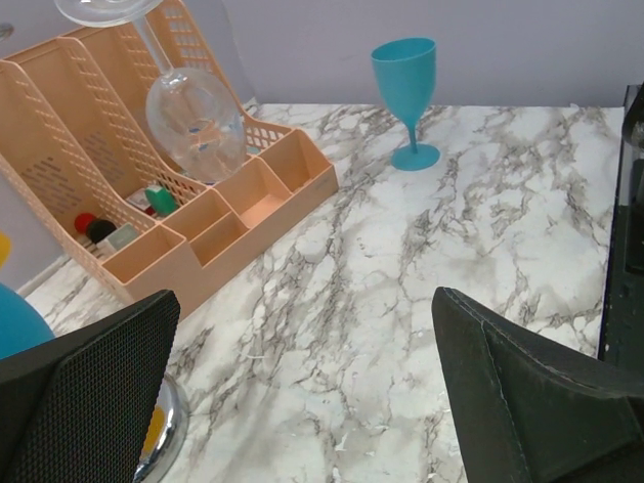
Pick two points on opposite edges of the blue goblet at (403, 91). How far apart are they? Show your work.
Actual span ~ 18.2 cm
Edge pixels: (402, 39), (407, 170)
Span in pixels = sqrt((407 - 402)**2 + (170 - 39)**2) = 131 px
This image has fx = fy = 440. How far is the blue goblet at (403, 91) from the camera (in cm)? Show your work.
Depth = focal length * actual span / span in pixels = 440 * 18.2 / 131 = 61.1 cm
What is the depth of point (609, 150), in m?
0.589
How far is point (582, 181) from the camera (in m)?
0.556
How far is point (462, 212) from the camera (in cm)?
56.2
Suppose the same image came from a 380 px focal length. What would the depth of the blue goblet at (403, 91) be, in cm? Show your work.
Depth = focal length * actual span / span in pixels = 380 * 18.2 / 131 = 52.8 cm
